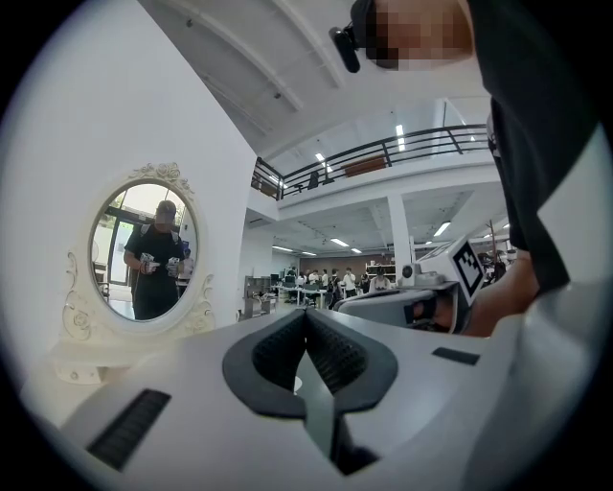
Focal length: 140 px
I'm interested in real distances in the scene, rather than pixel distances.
**How far is the spot at (304, 137) away from the spot at (300, 150)?**
85 centimeters

**Between the spot at (338, 200) and the spot at (300, 150), which is at greater depth?**
The spot at (300, 150)

**I want the one farther from the camera, the spot at (304, 137) or the spot at (310, 250).**
The spot at (310, 250)

**Let me know the depth of the spot at (305, 146).**
401 centimeters

**what depth is the spot at (200, 293) at**
56 centimeters

**Estimate, in the real 3D scene, the distance from the spot at (200, 293) to the spot at (305, 146).**
478 centimeters

**How far does the spot at (189, 134) lie from the point of view of this shot?**
53 centimeters

**Distance, the spot at (189, 134) to the spot at (338, 200)?**
231 centimeters

